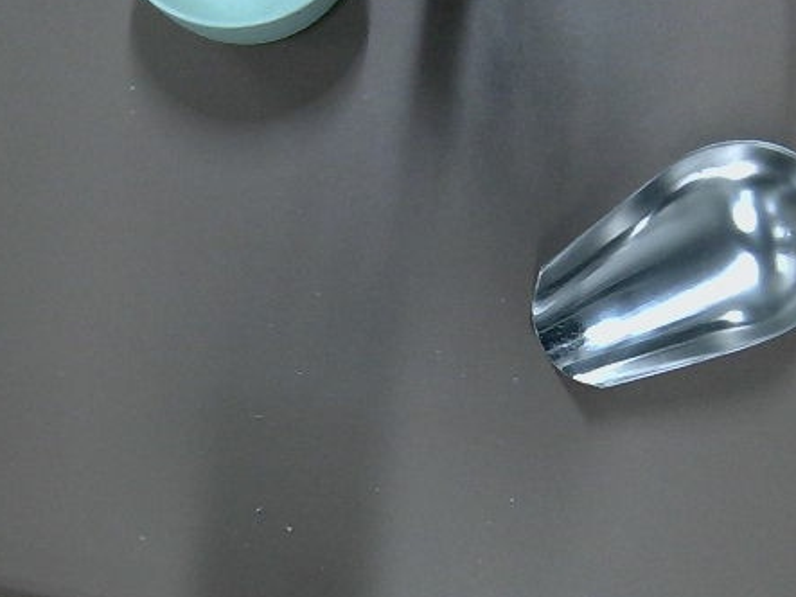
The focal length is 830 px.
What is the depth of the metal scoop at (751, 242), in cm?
39.8
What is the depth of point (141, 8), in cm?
46.9
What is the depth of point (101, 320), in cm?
45.5
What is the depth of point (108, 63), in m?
0.467
